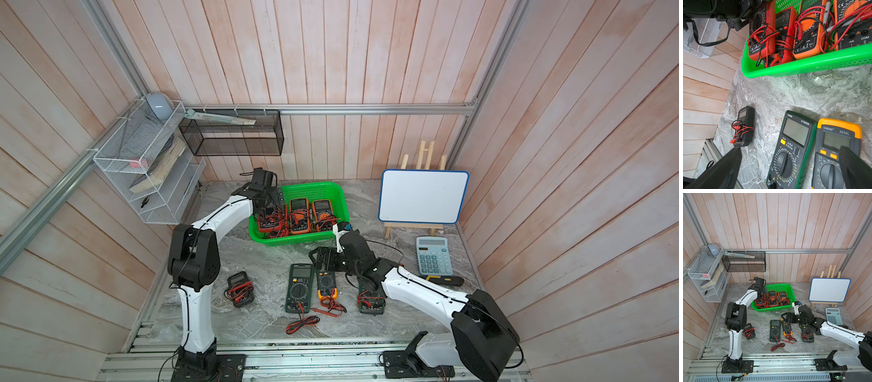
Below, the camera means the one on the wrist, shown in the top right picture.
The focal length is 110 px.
To aim the arm at the leads located at x=783, y=42, jog it 2.0 cm left and 7.5 cm up.
The approach-axis offset between the TCP and the leads located at x=783, y=42 is 23.7 cm.
